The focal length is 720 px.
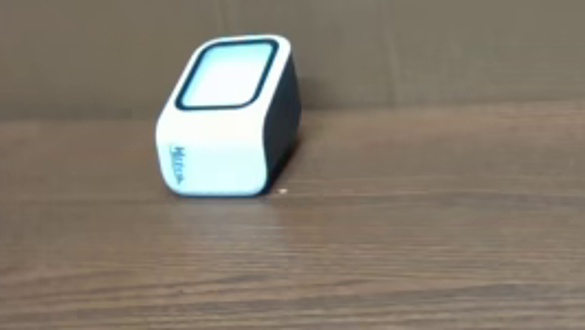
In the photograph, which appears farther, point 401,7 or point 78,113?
point 78,113

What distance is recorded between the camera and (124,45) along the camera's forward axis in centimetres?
71.8

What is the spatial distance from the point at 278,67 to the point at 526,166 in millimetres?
203

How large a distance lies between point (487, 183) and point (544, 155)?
0.058m

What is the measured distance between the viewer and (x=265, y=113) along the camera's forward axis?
528 mm

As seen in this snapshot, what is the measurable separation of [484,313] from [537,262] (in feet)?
0.176

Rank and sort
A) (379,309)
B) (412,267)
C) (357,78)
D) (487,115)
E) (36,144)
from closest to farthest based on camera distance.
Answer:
(379,309) < (412,267) < (487,115) < (357,78) < (36,144)

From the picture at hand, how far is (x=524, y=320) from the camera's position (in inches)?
14.45

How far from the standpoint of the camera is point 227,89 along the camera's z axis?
21.88 inches

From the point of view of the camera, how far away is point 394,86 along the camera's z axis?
641mm

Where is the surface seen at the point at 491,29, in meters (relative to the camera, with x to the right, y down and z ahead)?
(0.168, -0.114, 0.586)

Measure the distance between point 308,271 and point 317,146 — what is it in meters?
0.179

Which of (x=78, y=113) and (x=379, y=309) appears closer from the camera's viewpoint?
(x=379, y=309)

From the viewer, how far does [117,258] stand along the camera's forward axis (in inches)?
19.86

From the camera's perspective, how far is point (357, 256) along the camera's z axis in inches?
17.68

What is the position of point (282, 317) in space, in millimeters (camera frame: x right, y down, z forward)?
(-5, 87, 411)

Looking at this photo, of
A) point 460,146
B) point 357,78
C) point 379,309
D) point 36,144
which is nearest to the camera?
point 379,309

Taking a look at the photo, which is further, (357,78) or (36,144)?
(36,144)

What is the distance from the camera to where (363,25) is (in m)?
0.623

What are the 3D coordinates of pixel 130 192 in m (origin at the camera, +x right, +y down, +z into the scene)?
(-0.129, 0.022, 0.594)

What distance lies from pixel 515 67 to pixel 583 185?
16.0cm

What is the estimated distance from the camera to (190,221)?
533mm

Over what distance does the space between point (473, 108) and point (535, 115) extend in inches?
2.24
